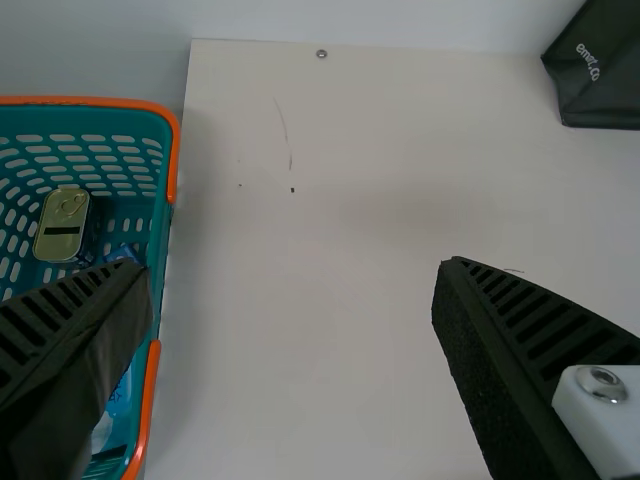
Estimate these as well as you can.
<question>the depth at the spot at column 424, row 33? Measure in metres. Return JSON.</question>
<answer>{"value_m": 0.509}</answer>
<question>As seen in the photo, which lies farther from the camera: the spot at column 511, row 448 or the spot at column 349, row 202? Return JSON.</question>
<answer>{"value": "spot at column 349, row 202"}</answer>
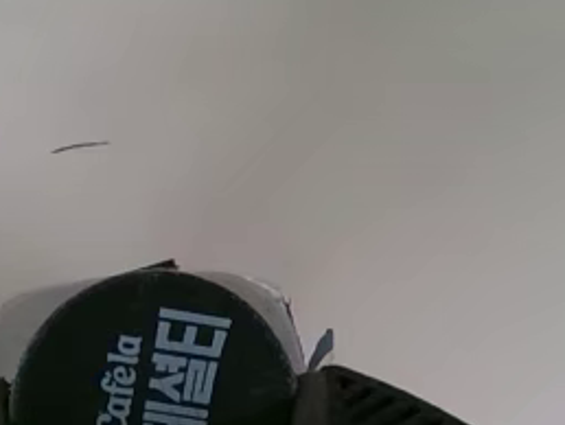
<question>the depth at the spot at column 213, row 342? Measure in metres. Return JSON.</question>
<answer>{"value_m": 0.121}</answer>
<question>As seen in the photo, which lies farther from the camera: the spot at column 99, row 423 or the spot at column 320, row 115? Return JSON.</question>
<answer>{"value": "spot at column 320, row 115"}</answer>
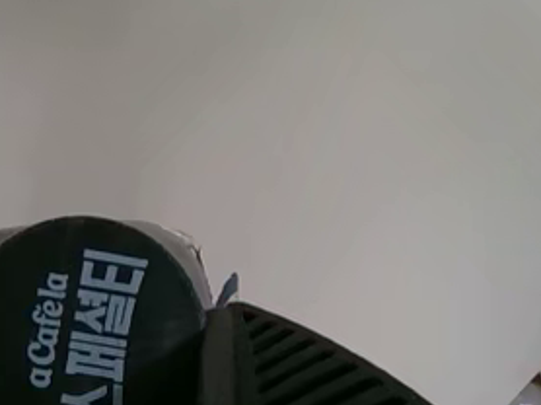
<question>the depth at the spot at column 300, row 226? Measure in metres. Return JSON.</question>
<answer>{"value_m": 0.358}</answer>
